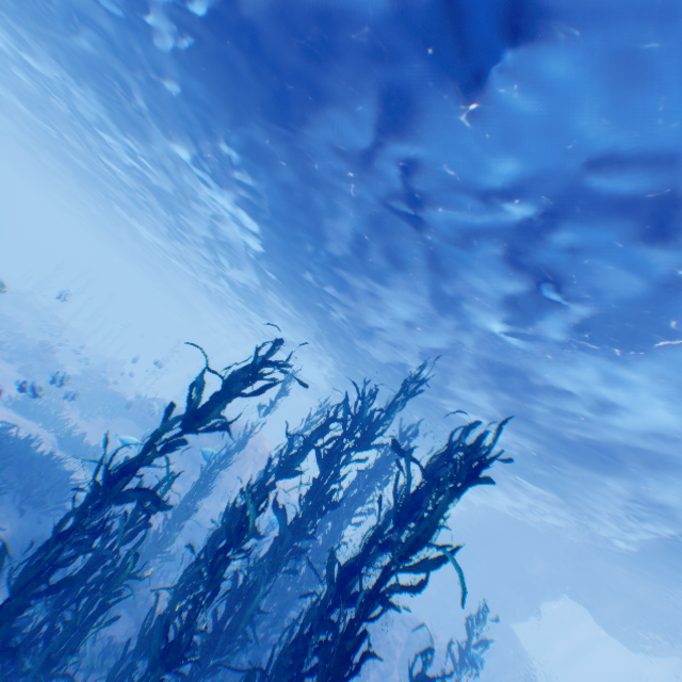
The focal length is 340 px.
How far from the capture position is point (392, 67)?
6512 millimetres

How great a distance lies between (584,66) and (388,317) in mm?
10299

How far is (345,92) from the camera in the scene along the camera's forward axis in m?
7.52

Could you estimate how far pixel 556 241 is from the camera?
7.24 meters

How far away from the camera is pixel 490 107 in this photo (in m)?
6.02

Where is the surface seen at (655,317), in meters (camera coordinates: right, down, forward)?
(6.66, -0.51, 7.21)

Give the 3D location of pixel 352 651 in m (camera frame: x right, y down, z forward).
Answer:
(0.13, 3.63, 3.99)

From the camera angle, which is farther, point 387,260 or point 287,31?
point 387,260

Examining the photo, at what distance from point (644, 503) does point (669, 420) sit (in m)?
7.06

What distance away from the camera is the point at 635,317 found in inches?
295

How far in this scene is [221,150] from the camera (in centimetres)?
1246

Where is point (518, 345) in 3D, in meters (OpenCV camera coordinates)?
(5.61, 0.15, 10.78)

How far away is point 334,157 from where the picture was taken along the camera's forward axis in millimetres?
9273

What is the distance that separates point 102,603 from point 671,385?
40.4 feet

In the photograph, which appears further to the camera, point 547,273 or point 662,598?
point 662,598

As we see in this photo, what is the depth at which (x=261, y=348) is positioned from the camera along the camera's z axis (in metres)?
41.7

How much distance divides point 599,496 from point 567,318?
1220 centimetres

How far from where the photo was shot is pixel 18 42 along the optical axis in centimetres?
1573

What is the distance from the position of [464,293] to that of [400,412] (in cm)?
1678

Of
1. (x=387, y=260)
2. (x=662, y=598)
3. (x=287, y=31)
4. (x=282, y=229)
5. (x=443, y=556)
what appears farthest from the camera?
(x=662, y=598)

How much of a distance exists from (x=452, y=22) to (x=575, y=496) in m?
20.5

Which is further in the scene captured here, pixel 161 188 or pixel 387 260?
pixel 161 188

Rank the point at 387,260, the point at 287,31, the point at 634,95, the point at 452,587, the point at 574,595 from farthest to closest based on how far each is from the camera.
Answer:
the point at 452,587
the point at 574,595
the point at 387,260
the point at 287,31
the point at 634,95
